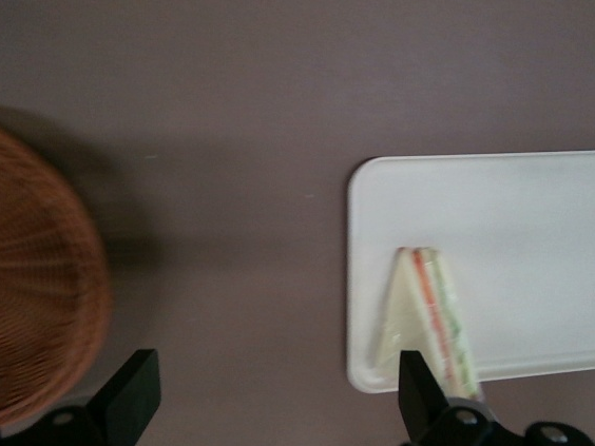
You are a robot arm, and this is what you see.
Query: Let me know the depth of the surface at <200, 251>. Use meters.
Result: It's 0.406 meters away.
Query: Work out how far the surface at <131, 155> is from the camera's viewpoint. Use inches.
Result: Roughly 14.8 inches.
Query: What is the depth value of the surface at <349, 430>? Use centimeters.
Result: I'd estimate 48.3 centimeters.
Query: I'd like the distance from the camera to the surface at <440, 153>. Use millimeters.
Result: 400 millimeters.
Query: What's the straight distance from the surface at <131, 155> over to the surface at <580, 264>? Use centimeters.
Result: Somewhere around 48.8 centimeters.
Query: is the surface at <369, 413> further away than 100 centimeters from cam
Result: No
